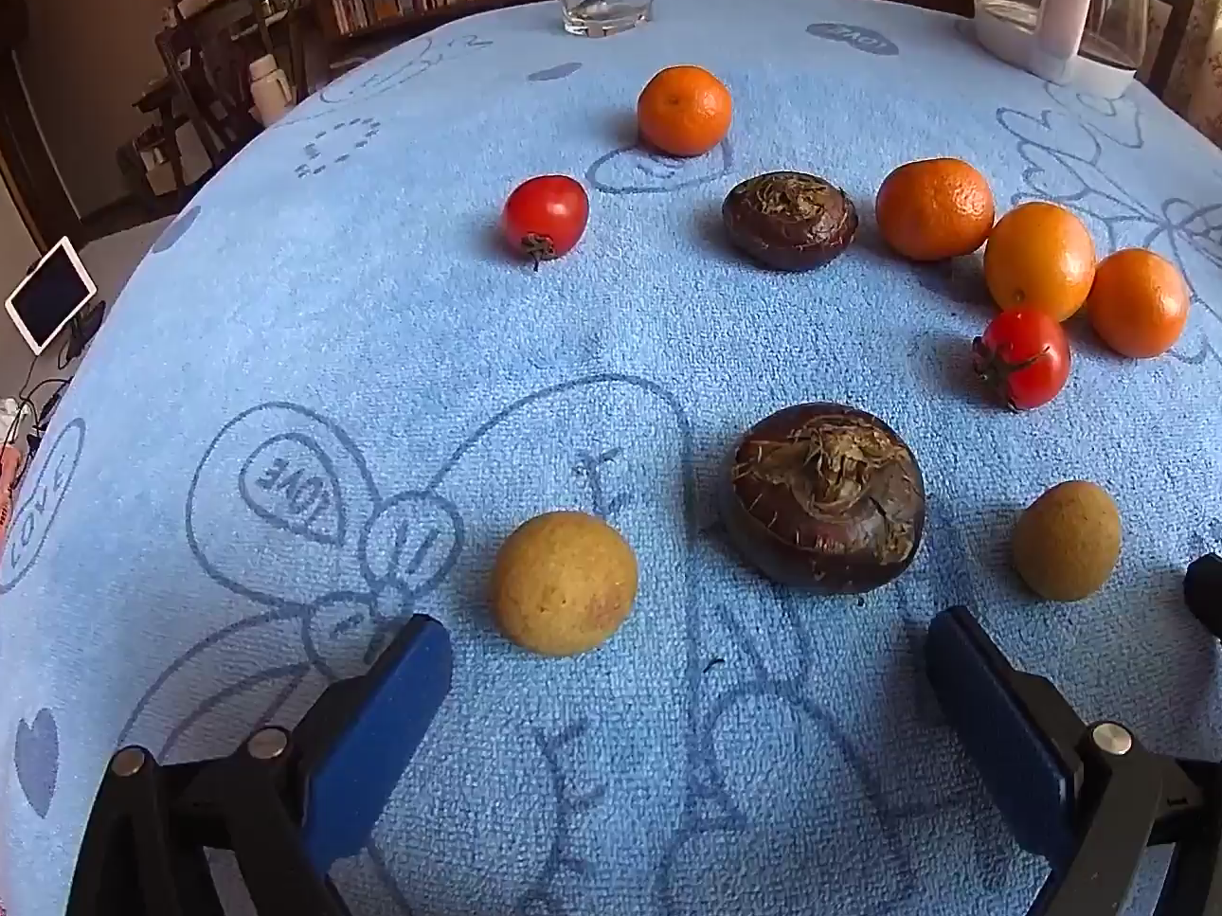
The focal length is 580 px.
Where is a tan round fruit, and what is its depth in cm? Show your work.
Position in the image: (564, 572)
Opposite edges: (491, 583), (637, 583)
Span in the image = 637 - 491 = 146 px
True span ~ 2.6 cm
Depth = focal length * true span / span in the image = 580 * 2.6 / 146 = 10.3 cm
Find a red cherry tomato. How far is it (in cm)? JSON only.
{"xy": [1022, 358], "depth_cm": 12.9}
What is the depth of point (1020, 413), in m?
0.141
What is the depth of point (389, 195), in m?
0.209
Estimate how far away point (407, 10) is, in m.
1.485
